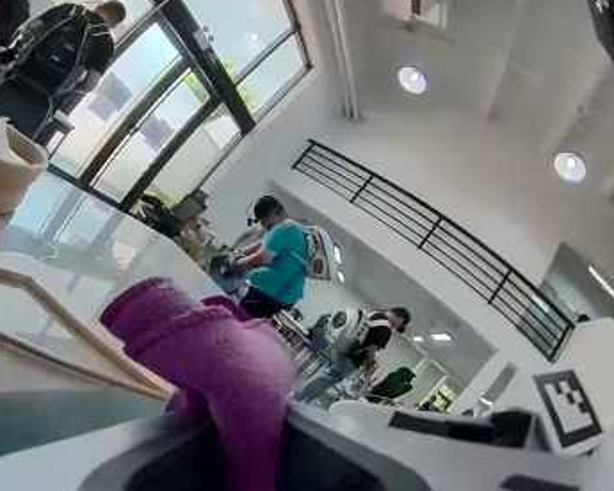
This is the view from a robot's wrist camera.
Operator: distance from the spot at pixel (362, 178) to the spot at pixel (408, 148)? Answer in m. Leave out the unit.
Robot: 1.17
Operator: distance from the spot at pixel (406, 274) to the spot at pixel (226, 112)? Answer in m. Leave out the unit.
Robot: 4.08
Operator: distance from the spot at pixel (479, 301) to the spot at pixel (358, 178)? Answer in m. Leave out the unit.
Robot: 3.09
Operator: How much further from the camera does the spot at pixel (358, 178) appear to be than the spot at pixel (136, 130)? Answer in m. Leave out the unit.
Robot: 2.33
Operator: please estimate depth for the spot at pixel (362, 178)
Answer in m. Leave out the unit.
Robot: 5.38
